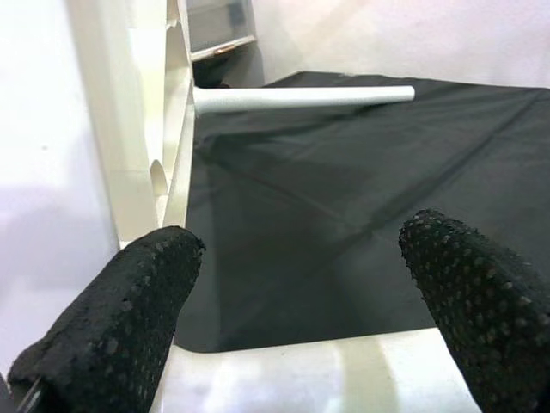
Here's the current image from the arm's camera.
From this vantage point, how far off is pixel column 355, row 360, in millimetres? 150mm
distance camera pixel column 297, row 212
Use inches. 15.9in
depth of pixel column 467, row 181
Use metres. 0.391m
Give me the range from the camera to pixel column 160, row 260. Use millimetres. 76mm
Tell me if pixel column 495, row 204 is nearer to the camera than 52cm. yes
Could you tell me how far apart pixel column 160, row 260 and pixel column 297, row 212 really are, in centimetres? 33.2cm
